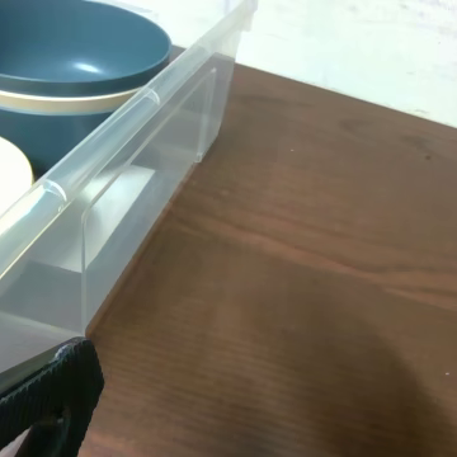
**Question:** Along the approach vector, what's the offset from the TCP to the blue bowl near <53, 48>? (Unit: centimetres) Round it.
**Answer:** 33

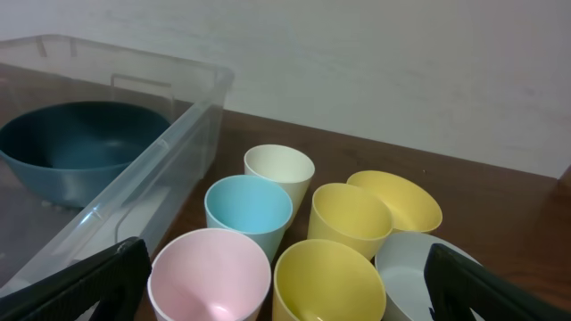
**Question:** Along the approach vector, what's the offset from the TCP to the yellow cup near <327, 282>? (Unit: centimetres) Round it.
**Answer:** 10

